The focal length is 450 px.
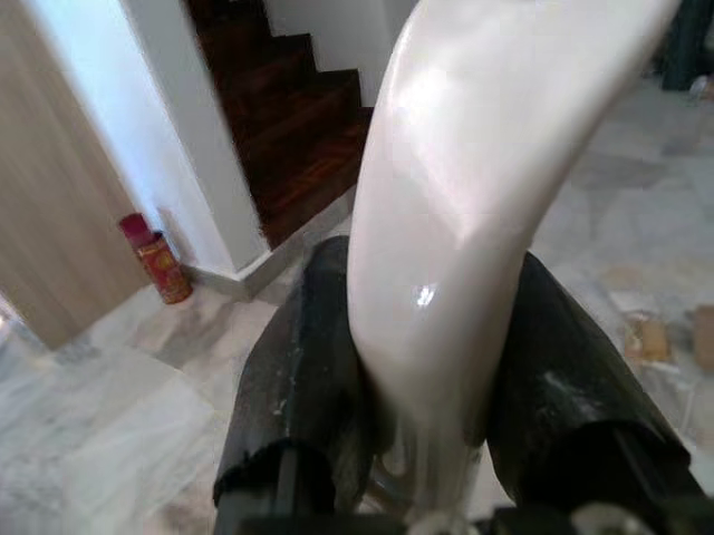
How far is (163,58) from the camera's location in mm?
1028

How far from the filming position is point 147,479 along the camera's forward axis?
97.1 cm

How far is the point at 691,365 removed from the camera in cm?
92.0

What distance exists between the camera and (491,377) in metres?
0.063

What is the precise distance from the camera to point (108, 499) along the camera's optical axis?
0.950 meters

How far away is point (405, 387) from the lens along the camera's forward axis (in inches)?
2.41

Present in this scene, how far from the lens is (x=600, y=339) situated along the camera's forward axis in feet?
0.217

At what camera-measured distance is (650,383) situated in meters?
0.927

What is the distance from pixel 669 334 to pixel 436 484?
114.1 centimetres

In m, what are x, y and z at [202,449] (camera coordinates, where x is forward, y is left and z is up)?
(1.006, 0.350, -0.423)

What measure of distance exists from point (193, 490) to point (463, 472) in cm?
103.5

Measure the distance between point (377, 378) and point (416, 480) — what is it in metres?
0.022

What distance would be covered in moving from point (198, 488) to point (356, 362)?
3.430 feet

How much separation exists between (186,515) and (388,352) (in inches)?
40.88

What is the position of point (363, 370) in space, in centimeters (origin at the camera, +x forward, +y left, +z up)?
(6.4, -0.1, -1.6)

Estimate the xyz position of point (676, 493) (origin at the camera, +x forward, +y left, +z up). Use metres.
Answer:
(0.071, -0.050, -0.036)

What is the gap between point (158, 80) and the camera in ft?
3.391

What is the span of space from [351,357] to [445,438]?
0.062 ft
